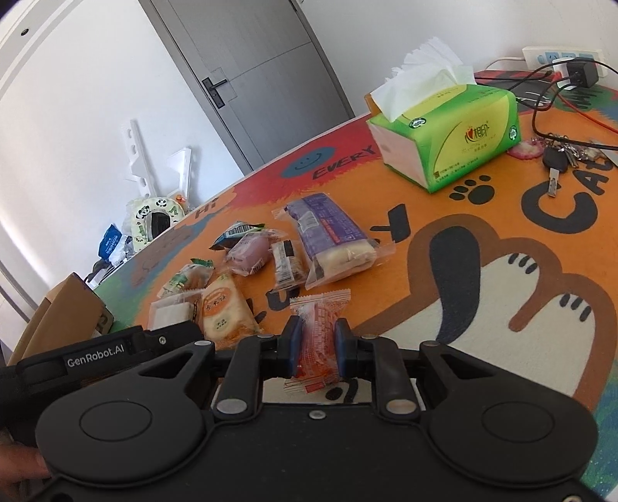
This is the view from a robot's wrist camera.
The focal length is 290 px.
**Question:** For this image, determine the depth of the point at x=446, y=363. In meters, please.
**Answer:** around 0.074 m

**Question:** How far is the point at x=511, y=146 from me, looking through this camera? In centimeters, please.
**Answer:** around 22.8 cm

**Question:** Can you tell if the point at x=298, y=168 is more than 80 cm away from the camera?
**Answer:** no

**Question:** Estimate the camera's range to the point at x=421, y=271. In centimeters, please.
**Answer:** around 18.0 cm

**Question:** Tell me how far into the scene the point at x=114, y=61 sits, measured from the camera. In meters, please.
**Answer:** around 1.205 m

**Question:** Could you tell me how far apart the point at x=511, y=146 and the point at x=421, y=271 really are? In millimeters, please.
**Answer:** around 182 mm

